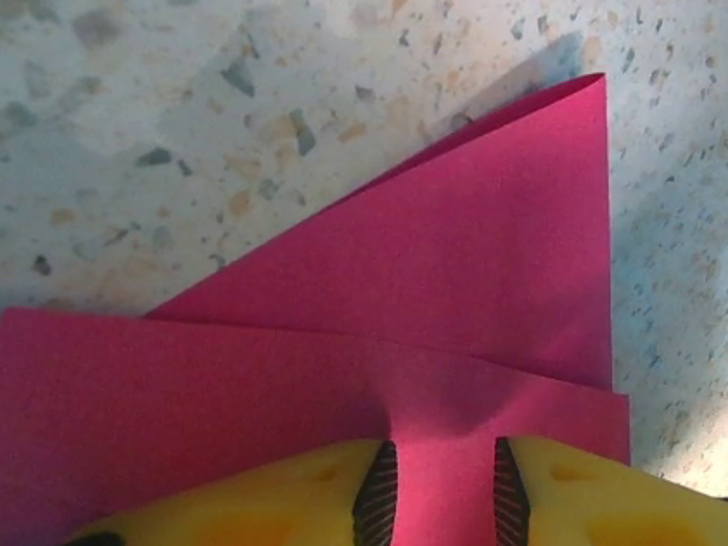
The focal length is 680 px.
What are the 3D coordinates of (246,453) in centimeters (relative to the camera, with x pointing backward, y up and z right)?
(-7.7, -2.0, -1.3)

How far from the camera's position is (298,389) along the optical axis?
7.8cm

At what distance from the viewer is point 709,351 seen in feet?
0.49

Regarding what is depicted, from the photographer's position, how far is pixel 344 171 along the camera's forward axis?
72 millimetres

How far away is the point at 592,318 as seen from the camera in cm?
10.6

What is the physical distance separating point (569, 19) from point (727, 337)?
10.5 cm

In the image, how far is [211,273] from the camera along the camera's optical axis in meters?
0.07

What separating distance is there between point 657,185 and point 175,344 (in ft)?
0.27

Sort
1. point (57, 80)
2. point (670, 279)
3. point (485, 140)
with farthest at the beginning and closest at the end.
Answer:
point (670, 279) → point (485, 140) → point (57, 80)

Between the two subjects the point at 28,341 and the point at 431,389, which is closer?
the point at 28,341

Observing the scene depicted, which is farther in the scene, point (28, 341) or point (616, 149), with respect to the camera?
point (616, 149)

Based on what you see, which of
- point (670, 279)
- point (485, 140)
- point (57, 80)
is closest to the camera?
point (57, 80)

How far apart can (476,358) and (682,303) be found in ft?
0.21

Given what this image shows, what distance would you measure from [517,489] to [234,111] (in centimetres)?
5.1

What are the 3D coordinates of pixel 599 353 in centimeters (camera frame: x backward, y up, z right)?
(-11.1, -1.4, 3.9)

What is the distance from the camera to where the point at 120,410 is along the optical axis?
6.7cm

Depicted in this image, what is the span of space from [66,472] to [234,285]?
23 mm

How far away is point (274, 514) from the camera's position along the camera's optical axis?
0.07m

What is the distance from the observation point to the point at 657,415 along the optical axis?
0.482 feet

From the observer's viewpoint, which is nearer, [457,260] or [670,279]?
[457,260]

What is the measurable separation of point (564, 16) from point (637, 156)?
3.1 centimetres

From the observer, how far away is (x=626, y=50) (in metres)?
0.09

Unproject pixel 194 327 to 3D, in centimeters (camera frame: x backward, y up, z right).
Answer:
(-6.8, -0.5, -1.6)
